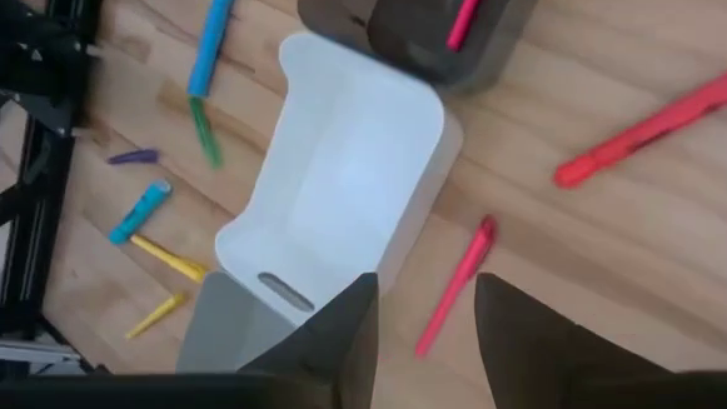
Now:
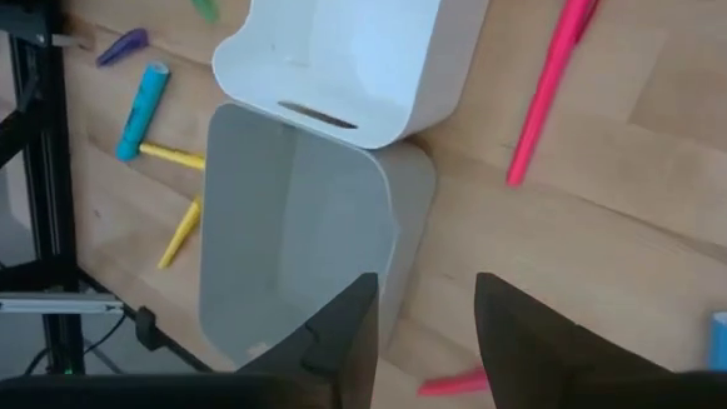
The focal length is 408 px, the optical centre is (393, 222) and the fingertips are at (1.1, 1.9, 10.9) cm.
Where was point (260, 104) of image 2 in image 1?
[246, 278]
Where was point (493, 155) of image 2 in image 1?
[408, 333]
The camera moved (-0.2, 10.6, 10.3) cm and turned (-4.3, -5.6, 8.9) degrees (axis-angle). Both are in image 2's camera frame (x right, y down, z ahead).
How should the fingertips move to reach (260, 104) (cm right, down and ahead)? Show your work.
Match in image 1: (246, 278)
Lens distortion: small
With the camera's turn undone = (246, 278) rotated by (4.3, 5.6, -8.9) degrees = (298, 264)
Shift in y = 264 - 104 = 160 px
Pixels from centre = 264 - 222 = 42 px
Depth = (focal length * move down - pixels from centre * move ahead) / shift = (408 * 10.6 - 42 * 10.3) / 160 = (4324.8 - 432.6) / 160 = 3892.2 / 160 = 24.3 cm
Right of the camera = (x - centre x) * depth / focal length = (260 - 393) * 24.3 / 408 = -7.9 cm
Down from the camera = (y - centre y) * depth / focal length = (104 - 222) * 24.3 / 408 = -7.0 cm
Offset = (right, down, depth) - fingertips = (-7.9, -7.0, 24.3) - (1.1, 1.9, 10.9) = (-9.0, -8.9, 13.4) cm
Would the fingertips close on that exact spot? no
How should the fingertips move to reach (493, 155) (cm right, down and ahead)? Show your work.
Match in image 1: (408, 333)
Lens distortion: small
With the camera's turn undone = (408, 333) rotated by (4.3, 5.6, -8.9) degrees = (462, 295)
Shift in y = 295 - 155 = 140 px
Pixels from centre = 295 - 222 = 73 px
Depth = (focal length * move down - pixels from centre * move ahead) / shift = (408 * 10.6 - 73 * 10.3) / 140 = (4324.8 - 751.9) / 140 = 3572.9 / 140 = 25.5 cm
Right of the camera = (x - centre x) * depth / focal length = (493 - 393) * 25.5 / 408 = 6.2 cm
Down from the camera = (y - centre y) * depth / focal length = (155 - 222) * 25.5 / 408 = -4.2 cm
Offset = (right, down, depth) - fingertips = (6.2, -4.2, 25.5) - (1.1, 1.9, 10.9) = (5.1, -6.1, 14.6) cm
Would the fingertips close on that exact spot? no
